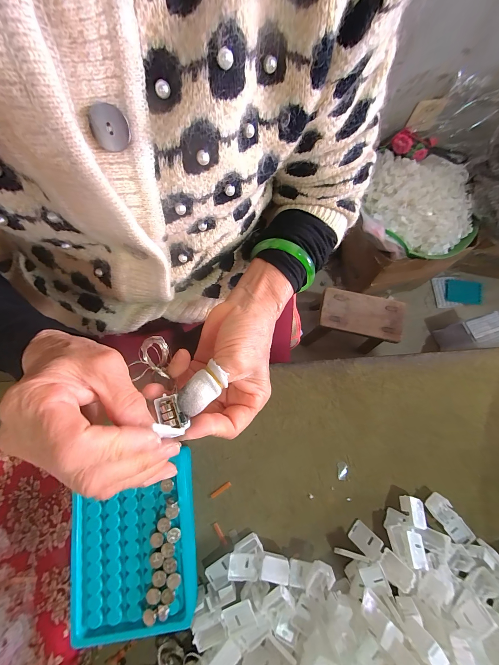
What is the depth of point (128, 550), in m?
0.21
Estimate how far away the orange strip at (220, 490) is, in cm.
26.0
